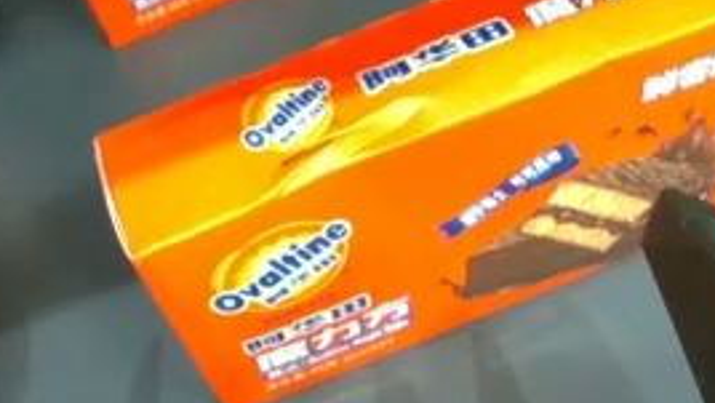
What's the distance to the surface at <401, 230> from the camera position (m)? The depth is 0.230 metres.
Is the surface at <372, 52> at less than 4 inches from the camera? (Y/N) N
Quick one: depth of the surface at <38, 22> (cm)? Looks like 39.2 centimetres.
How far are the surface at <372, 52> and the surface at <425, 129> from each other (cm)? approx 2.6 centimetres
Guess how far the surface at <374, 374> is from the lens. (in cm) I'd say 28.0 centimetres.
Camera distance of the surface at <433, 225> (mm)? Its depth is about 234 millimetres.
